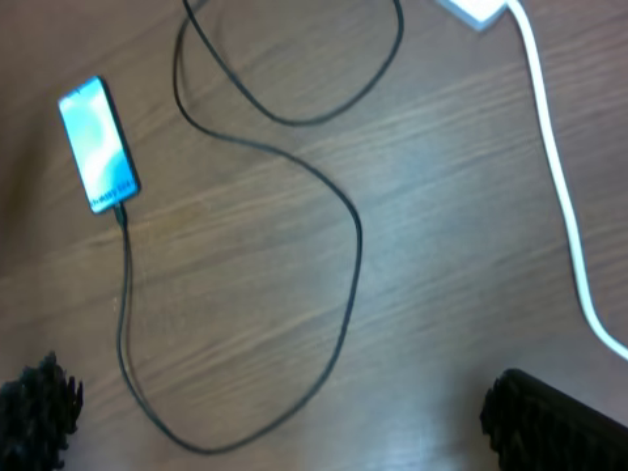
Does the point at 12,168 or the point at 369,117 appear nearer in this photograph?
the point at 369,117

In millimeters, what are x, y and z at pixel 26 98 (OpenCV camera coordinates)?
(-391, -186, 552)

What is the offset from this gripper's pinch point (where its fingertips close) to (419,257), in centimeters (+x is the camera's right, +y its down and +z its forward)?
(10.5, -1.4, 31.6)

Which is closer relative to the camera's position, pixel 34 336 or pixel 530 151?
pixel 530 151

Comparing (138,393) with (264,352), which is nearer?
(264,352)

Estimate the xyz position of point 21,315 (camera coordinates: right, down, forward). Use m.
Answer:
(-0.397, 0.109, 0.551)

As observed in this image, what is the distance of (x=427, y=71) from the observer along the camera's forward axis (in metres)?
0.409

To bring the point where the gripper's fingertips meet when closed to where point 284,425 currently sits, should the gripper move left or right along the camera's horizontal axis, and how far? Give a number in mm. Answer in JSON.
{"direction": "left", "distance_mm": 26}

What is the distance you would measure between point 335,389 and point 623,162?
327mm

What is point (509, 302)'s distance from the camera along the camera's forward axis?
0.389 meters

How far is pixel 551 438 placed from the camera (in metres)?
0.079

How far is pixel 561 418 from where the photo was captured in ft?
0.249

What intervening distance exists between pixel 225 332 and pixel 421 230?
0.237 meters

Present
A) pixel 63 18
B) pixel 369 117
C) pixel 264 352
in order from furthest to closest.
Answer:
pixel 63 18
pixel 264 352
pixel 369 117

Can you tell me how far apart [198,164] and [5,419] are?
431mm

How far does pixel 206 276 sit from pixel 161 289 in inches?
2.46

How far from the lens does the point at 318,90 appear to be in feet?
1.440

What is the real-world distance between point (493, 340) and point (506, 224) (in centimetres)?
10.6

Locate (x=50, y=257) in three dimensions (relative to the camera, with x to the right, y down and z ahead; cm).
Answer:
(-34.7, 2.8, 53.8)

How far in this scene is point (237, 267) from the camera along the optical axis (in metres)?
0.463

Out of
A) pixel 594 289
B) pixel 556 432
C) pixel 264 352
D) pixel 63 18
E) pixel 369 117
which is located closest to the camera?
pixel 556 432

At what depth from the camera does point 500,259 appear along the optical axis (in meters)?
0.391

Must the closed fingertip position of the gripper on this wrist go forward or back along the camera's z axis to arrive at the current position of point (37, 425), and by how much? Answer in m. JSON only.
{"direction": "back", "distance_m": 0.018}

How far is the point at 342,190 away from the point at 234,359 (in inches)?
8.57

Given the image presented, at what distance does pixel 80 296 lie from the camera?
0.524m

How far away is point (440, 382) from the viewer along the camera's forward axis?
1.330 ft

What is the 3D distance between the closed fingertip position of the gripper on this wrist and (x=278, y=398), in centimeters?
38.3
